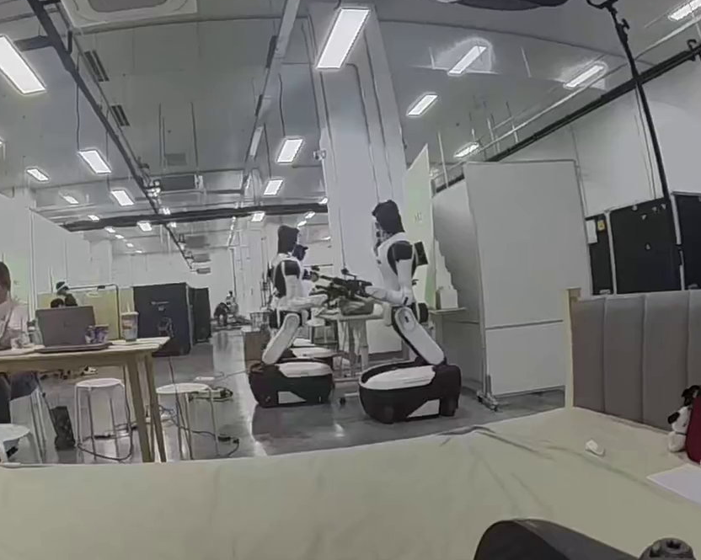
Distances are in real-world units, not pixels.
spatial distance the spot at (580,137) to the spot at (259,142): 5.93 m.
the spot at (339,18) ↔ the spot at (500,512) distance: 4.33 m.
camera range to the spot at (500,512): 0.82 m.
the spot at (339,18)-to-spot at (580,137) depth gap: 3.79 m.
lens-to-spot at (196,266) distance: 8.39 m.
